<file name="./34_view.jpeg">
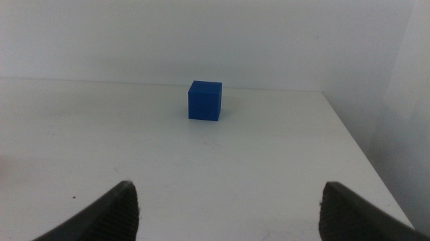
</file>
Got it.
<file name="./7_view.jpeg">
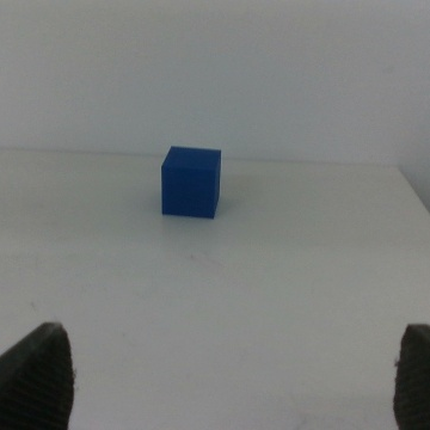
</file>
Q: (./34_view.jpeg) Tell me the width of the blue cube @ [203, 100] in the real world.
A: 5.2 centimeters
